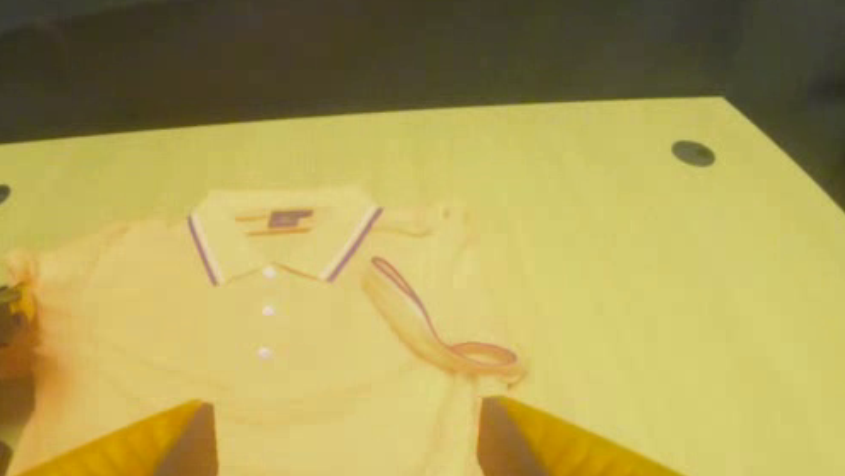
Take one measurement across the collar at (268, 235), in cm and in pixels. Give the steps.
Actual size ≈ 15.5 cm
Endpoints: (193, 239), (367, 232)
Size in pixels = √((367 - 193)² + (239 - 232)²) = 174 px
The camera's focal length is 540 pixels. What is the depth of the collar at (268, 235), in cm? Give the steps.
Distance = focal length × actual size / size in pixels = 540 × 15.5 / 174 = 48.1 cm
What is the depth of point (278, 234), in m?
0.469
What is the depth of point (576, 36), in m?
0.615
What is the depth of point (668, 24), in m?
0.593
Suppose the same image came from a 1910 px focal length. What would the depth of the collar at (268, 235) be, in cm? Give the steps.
Distance = focal length × actual size / size in pixels = 1910 × 15.5 / 174 = 170.1 cm
